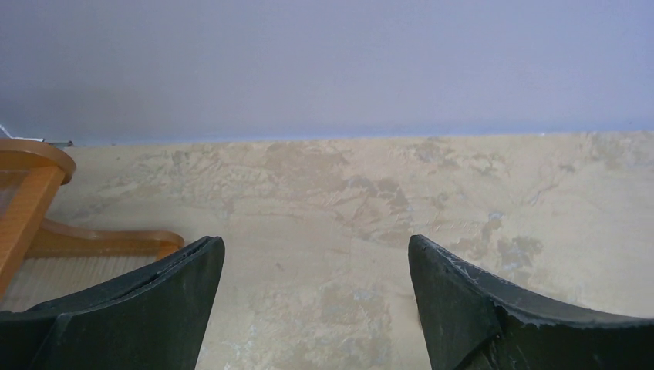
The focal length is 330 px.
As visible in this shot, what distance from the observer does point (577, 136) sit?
525 mm

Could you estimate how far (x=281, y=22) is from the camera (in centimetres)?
34.4

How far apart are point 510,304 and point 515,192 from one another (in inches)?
16.99

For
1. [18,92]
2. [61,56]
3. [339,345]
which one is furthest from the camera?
[18,92]

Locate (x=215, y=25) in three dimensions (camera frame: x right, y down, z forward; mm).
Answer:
(-120, -168, 340)

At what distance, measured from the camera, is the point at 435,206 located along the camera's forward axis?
1.397 feet

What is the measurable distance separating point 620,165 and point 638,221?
0.334ft

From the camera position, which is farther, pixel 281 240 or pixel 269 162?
pixel 269 162

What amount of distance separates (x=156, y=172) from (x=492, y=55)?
447 mm

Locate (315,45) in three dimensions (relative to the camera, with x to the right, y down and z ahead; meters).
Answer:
(-0.019, -0.159, 0.369)

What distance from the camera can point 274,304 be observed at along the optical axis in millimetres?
342

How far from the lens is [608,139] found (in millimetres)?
525

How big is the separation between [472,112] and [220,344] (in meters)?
0.436

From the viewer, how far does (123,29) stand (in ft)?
1.092

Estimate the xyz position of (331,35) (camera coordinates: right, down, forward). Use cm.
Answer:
(-0.1, -16.7, 36.1)

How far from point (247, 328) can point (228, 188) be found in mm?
173

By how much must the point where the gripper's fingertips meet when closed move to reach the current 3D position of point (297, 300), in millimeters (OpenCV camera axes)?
(-28, 92, 198)

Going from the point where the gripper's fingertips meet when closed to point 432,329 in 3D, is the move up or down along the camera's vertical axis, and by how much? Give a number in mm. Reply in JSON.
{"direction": "down", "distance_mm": 24}

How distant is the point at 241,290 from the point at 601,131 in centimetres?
60.2

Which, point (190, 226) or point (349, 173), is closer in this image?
point (190, 226)

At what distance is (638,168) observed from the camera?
491mm

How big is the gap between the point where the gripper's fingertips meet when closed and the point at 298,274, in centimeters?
22.7

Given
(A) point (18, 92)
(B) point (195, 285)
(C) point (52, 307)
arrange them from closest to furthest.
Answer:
1. (C) point (52, 307)
2. (B) point (195, 285)
3. (A) point (18, 92)

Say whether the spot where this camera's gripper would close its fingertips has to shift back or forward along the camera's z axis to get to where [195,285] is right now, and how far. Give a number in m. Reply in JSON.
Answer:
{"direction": "back", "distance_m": 0.031}

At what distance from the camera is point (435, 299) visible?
111 mm

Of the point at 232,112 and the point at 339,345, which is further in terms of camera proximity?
the point at 232,112

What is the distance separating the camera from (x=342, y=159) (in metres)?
0.460
